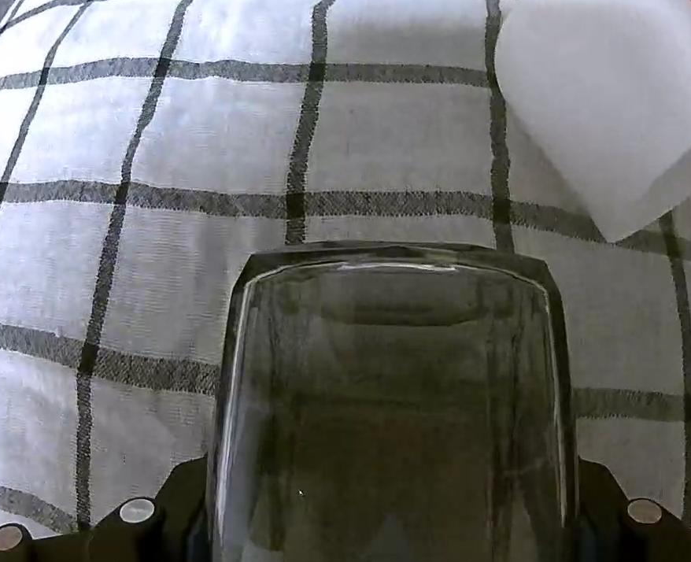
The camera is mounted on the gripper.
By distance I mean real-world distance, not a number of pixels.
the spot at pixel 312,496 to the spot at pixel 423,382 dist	25 mm
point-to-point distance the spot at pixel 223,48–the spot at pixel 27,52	107 mm
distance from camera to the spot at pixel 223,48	161 mm
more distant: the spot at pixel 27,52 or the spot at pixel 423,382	the spot at pixel 27,52
